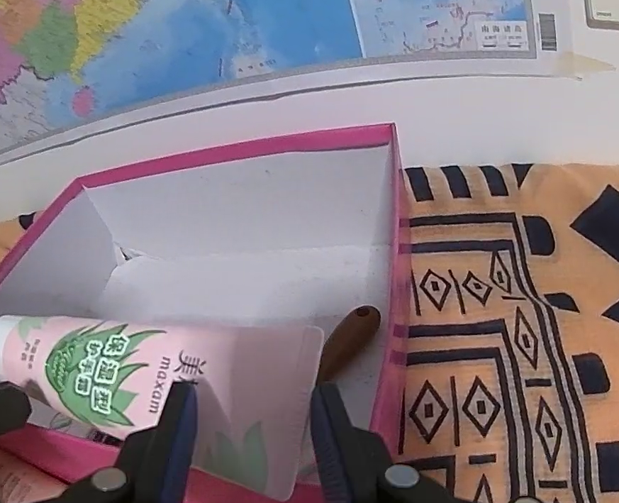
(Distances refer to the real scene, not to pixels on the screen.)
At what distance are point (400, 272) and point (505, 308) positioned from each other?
128 mm

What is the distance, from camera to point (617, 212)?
27.0cm

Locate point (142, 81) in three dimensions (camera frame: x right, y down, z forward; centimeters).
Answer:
(-14.5, -15.6, 35.2)

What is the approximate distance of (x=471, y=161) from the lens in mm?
329

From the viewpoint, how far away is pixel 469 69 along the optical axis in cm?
28.7

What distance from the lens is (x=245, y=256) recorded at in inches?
14.92

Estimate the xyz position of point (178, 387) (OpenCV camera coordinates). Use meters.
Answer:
(-0.034, 0.036, 0.107)

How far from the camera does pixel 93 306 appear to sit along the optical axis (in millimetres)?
373

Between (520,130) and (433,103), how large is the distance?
7.2 cm

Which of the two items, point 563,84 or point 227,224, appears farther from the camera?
point 227,224

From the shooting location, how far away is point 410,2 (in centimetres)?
26.7

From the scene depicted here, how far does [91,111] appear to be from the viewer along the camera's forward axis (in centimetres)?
38.2

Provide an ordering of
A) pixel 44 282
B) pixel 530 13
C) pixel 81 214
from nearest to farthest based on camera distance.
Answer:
pixel 530 13 → pixel 44 282 → pixel 81 214

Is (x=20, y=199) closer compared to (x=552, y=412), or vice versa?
(x=552, y=412)

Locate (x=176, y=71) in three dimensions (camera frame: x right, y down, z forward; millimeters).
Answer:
(-109, -157, 340)

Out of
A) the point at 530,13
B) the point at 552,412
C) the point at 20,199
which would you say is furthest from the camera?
the point at 20,199

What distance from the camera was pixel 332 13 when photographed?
0.286 m

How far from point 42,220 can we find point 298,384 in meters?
0.306

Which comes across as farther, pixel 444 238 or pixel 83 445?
pixel 444 238

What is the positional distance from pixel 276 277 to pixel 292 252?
0.099 ft

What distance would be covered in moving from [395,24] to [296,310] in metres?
0.222

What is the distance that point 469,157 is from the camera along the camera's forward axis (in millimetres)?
328

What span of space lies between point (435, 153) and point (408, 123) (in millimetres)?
33
